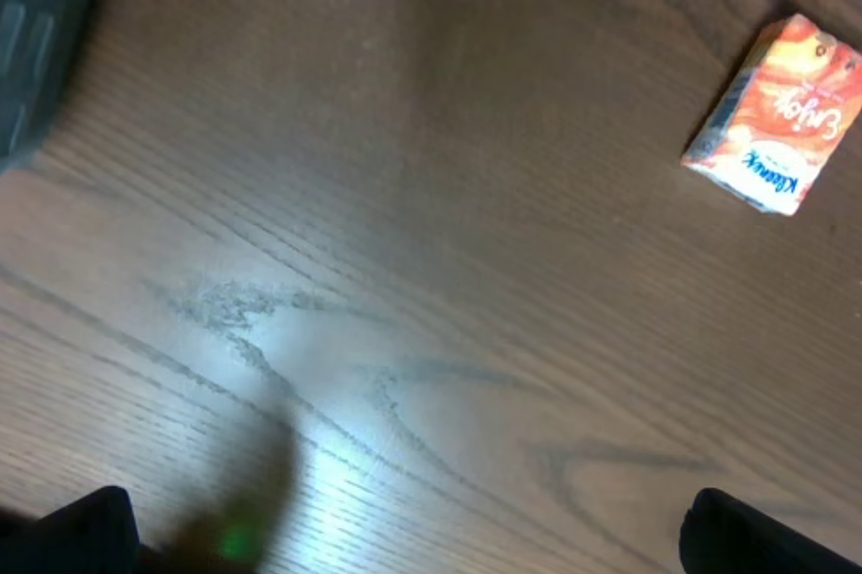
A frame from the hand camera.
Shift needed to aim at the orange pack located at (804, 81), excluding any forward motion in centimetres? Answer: 18 right, then 6 up
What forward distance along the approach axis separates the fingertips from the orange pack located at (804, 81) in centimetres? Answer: 20
